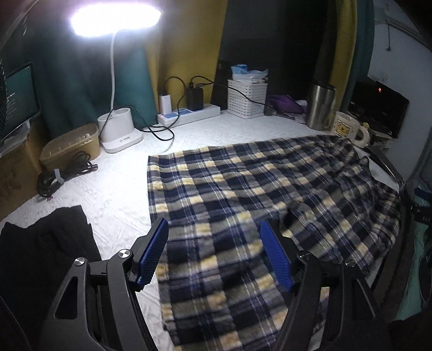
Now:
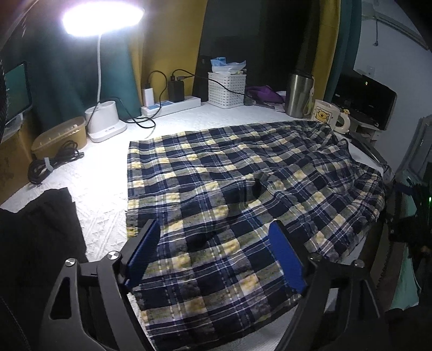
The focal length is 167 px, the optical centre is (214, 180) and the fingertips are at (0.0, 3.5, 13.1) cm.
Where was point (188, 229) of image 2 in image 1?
[222, 267]
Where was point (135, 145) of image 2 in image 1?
[154, 160]
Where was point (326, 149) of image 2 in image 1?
[350, 169]
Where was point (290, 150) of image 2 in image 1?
[315, 170]
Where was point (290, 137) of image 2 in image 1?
[315, 155]
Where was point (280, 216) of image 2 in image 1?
[310, 248]
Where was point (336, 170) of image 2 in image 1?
[360, 194]
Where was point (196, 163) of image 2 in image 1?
[223, 186]
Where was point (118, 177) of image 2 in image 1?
[137, 197]
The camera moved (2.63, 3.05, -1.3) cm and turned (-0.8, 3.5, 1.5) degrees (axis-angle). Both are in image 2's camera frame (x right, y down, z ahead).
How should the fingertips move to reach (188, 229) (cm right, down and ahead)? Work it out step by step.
Match in image 1: (222, 267)
Lens distortion: too large to triangulate
Estimated depth ≈ 16.3 cm
Right of the camera = (x − centre x) × depth / focal length = (188 − 214) × 16.3 / 167 = -2.5 cm
Down from the camera = (y − centre y) × depth / focal length = (229 − 180) × 16.3 / 167 = 4.8 cm
Offset = (right, down, depth) − fingertips = (-2.5, 4.8, 16.3) − (0.0, 3.5, 13.1) = (-2.5, 1.3, 3.2) cm
Between the fingers? no
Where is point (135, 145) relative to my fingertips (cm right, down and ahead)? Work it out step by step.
Match in image 1: (154, 160)
Lens distortion: too large to triangulate
Estimated depth ≈ 28.8 cm
Right of the camera ≈ -15.1 cm
Down from the camera ≈ -6.7 cm
Offset = (right, down, depth) − fingertips = (-15.1, -6.7, 28.8) − (0.0, 3.5, 13.1) = (-15.1, -10.2, 15.7) cm
Between the fingers? no
